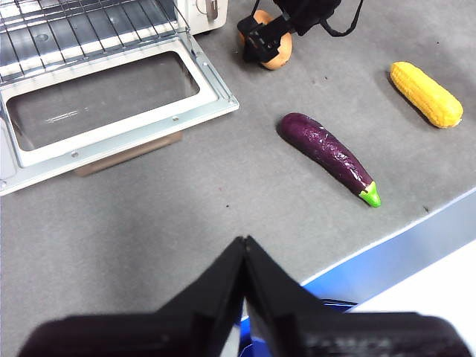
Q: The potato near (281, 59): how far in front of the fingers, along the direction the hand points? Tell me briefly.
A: Around 43.1 cm to go.
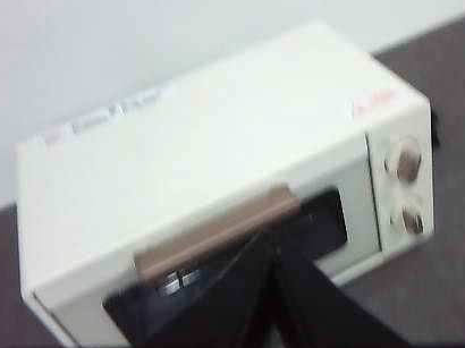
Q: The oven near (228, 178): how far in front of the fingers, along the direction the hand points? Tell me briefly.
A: Around 28.3 cm to go.
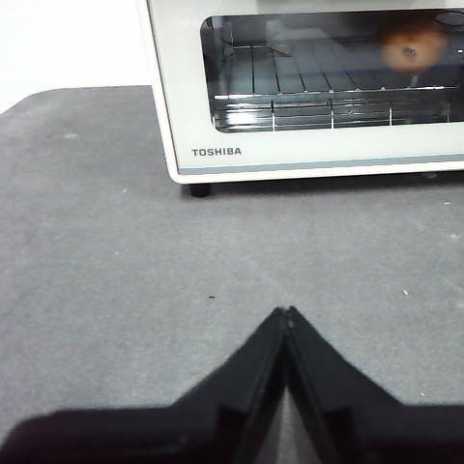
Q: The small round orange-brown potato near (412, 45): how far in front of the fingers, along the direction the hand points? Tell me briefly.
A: Around 25.8 cm to go.
